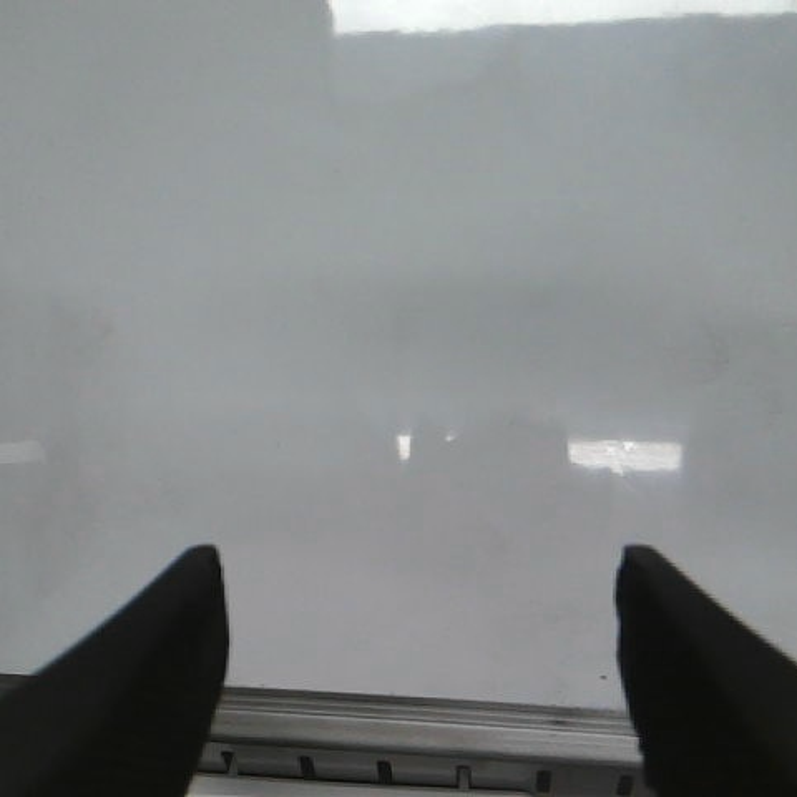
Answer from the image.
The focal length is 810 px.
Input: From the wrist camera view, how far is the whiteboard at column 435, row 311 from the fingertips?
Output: Approx. 19.3 centimetres.
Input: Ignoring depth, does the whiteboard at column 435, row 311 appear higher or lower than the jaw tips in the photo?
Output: Higher.
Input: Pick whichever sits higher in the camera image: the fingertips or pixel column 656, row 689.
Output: The fingertips.
